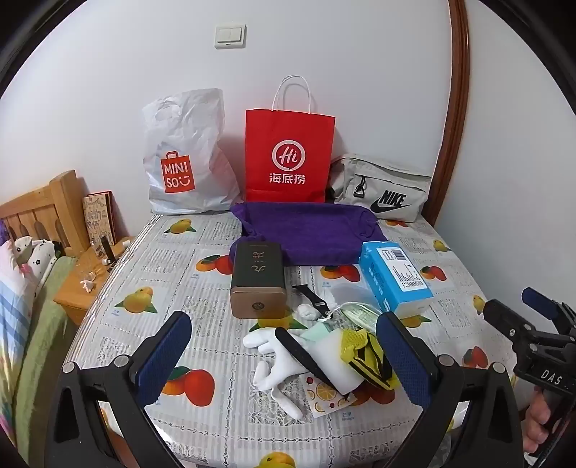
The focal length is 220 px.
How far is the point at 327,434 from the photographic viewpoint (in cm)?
19.6

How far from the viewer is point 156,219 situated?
1.755 ft

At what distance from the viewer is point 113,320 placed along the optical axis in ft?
0.91

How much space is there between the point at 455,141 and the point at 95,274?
139.7 centimetres

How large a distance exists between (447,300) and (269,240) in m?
0.43

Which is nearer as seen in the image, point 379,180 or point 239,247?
point 239,247

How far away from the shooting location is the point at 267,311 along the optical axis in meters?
0.32

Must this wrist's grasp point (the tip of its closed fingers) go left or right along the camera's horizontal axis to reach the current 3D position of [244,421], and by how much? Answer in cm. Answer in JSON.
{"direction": "left", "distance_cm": 4.7}

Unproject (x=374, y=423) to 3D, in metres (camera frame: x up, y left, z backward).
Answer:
(-0.226, -0.118, -0.203)

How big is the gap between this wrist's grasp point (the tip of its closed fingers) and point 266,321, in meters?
0.22

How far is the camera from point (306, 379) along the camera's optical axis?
25.9 cm

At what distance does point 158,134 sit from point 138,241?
26.1 cm

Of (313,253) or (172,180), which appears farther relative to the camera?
(172,180)

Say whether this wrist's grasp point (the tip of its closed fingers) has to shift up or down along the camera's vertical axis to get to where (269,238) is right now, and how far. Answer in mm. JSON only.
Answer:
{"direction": "up", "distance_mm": 60}

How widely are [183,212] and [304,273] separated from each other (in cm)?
36.5

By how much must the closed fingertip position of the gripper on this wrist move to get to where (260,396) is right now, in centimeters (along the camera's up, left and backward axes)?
(-15.1, 3.0, -10.4)

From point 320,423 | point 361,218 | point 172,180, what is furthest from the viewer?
point 361,218

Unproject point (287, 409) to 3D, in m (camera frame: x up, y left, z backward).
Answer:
(-0.197, -0.004, -0.222)

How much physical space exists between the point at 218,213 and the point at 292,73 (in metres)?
0.47

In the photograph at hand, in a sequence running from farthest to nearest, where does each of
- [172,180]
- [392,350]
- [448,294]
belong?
[172,180], [448,294], [392,350]

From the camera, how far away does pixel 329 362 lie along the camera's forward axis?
24.8 cm

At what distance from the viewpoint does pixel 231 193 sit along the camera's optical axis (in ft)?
1.89

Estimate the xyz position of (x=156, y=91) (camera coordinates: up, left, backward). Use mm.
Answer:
(496, 398, -470)

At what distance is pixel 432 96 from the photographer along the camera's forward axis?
51.9 cm

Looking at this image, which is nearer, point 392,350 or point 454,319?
point 392,350

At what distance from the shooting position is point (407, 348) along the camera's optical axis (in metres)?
0.07

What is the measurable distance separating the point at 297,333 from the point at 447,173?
32.34 inches
